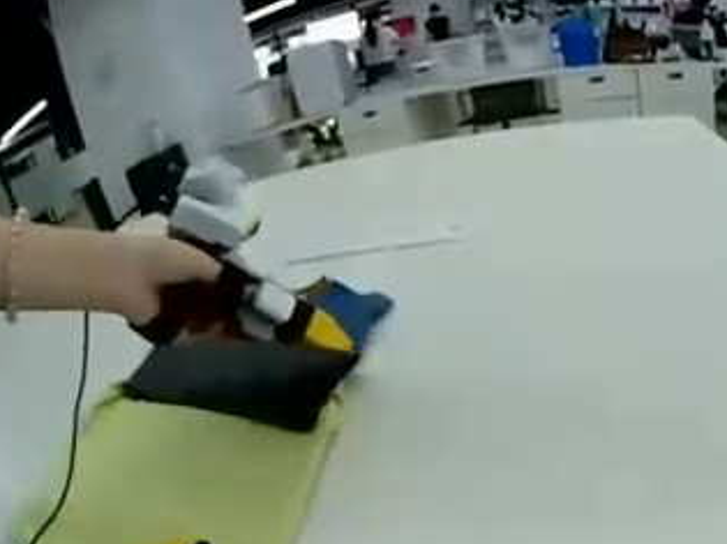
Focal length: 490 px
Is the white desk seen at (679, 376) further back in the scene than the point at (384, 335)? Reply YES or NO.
NO.
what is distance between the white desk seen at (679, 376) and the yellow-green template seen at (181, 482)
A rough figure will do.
Approx. 42 cm.
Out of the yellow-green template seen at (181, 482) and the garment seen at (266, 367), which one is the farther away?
The garment.
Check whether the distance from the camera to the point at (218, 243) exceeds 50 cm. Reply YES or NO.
NO.
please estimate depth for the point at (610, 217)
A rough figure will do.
Approx. 56 cm.
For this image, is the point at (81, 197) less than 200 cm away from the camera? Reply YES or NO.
NO.
